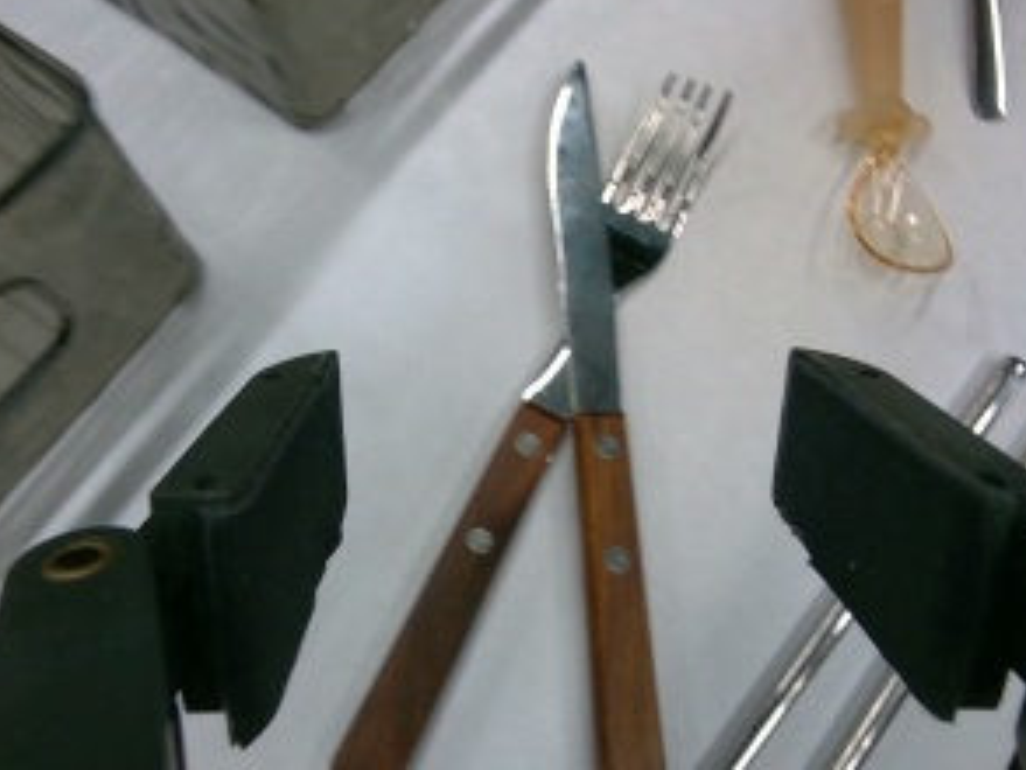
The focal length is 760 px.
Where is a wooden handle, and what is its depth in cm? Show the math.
Location: (386, 726)
Opposite edges: (429, 583), (479, 608)
Apparent size = √((479 − 429)² + (608 − 583)²) = 56 px
Physical size ≈ 1.3 cm
Distance from the camera = focal length × physical size / apparent size = 760 × 1.3 / 56 = 17.6 cm
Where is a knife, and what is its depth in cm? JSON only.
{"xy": [625, 694], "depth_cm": 17.6}
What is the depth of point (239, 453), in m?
0.075
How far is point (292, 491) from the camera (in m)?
0.080
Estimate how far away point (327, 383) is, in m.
0.092
